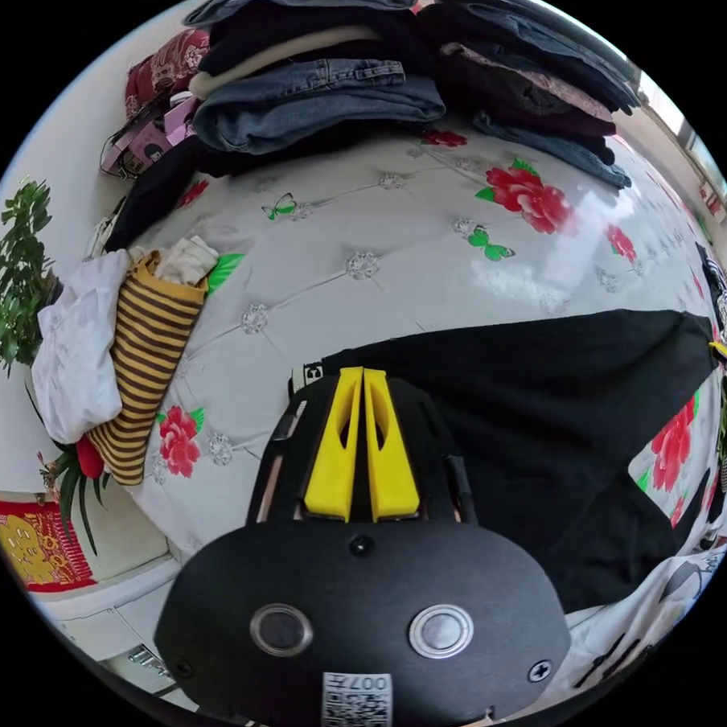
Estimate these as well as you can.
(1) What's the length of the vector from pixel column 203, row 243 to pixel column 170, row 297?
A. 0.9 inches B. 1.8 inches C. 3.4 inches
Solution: C
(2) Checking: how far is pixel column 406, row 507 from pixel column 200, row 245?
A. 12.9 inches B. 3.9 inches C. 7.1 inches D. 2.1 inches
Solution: A
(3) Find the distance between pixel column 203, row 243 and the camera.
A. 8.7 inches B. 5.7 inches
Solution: A
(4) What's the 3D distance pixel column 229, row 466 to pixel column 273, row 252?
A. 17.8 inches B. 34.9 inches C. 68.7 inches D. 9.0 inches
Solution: D
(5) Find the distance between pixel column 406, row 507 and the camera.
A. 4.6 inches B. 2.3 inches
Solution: B
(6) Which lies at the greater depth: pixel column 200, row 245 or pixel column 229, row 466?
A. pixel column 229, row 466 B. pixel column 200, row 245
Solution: B
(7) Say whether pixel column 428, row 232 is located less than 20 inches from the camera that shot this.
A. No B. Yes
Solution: B
